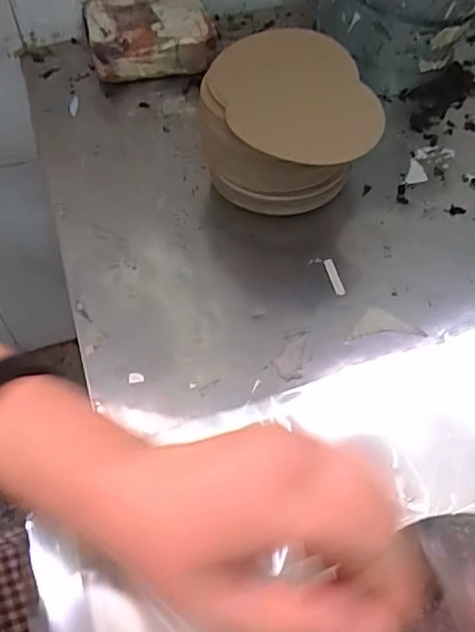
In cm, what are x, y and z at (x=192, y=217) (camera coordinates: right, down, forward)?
(-4.5, -9.7, 58.9)

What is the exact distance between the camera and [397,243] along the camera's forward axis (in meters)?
0.563

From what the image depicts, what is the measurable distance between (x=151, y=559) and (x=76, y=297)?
33.9 centimetres

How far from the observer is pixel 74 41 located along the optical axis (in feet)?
2.384

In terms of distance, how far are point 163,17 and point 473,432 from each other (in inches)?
21.83

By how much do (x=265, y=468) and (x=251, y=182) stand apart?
0.360 m

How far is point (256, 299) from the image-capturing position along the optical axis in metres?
0.530

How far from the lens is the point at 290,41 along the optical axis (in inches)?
21.28

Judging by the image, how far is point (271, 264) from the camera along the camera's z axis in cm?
55.6

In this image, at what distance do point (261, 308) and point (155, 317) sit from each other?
93 mm

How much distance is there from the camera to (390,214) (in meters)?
0.589

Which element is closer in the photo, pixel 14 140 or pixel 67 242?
pixel 67 242

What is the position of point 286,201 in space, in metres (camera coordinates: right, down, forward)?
(0.046, -0.108, 0.563)

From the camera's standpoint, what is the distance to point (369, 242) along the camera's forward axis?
0.574m

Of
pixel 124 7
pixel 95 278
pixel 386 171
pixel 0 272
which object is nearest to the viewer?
pixel 95 278

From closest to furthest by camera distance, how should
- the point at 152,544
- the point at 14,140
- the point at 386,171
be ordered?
the point at 152,544 < the point at 386,171 < the point at 14,140

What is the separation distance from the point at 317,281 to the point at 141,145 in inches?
10.20

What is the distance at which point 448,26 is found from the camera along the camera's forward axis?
2.075ft

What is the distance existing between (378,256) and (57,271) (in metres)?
0.584

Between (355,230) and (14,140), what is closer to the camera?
(355,230)

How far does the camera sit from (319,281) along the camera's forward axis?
544 mm

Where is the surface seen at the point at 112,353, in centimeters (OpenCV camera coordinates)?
(-10.4, 3.1, 50.2)
